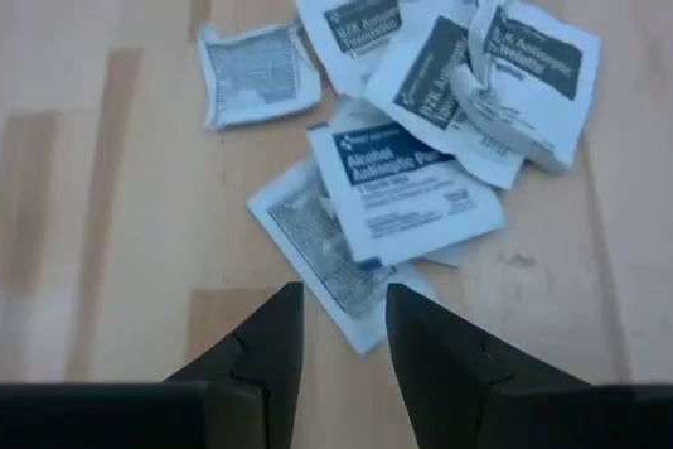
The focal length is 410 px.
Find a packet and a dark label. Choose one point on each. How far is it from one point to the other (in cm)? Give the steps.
Packet: at (523, 90), depth ≈ 12.8 cm
Dark label: at (425, 96), depth ≈ 13.1 cm
Offset across the image ≈ 3.0 cm
Depth offset = 13.1 - 12.8 = 0.3 cm
Straight-line distance = √(offset across the image² + depth offset²) = √(3.0² + 0.3²) = 3.0 cm
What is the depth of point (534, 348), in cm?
11.9
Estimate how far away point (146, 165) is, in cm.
15.4
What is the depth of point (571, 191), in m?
0.13
